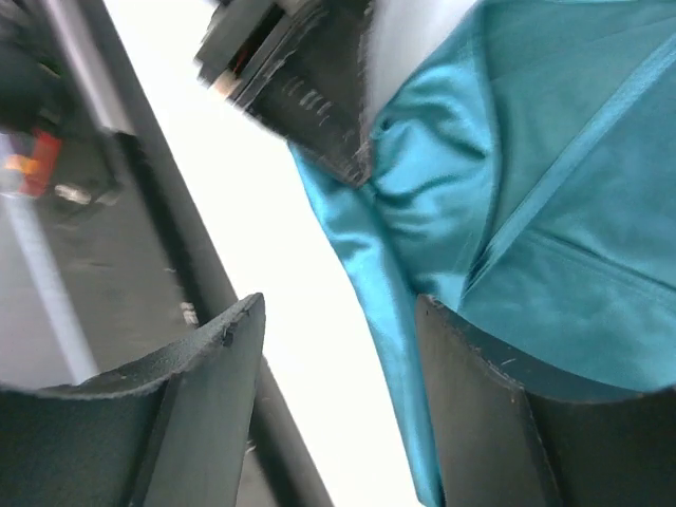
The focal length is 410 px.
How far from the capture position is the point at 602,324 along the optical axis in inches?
7.93

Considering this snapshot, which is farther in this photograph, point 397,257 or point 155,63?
point 155,63

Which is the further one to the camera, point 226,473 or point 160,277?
point 160,277

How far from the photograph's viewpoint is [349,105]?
0.20 m

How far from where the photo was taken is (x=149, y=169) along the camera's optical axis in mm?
301

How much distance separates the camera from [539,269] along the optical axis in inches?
8.26

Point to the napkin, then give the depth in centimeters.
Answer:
(539,180), 20.6 centimeters

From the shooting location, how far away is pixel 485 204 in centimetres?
21.3

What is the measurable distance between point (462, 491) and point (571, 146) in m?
0.17

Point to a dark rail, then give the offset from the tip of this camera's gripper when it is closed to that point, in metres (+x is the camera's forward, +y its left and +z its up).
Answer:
(161, 217), offset (0.148, 0.122, 0.042)

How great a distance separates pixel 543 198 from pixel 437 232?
0.05 meters

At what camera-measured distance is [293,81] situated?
0.18m

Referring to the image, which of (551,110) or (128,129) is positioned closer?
(551,110)

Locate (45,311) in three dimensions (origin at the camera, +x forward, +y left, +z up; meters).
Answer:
(0.334, 0.228, -0.047)

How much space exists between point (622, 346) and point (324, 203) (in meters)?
0.16

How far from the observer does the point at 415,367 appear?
214 mm

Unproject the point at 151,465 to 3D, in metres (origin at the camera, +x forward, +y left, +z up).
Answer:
(0.067, 0.029, -0.034)

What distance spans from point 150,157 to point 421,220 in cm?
19.7

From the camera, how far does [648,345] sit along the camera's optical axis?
194 millimetres
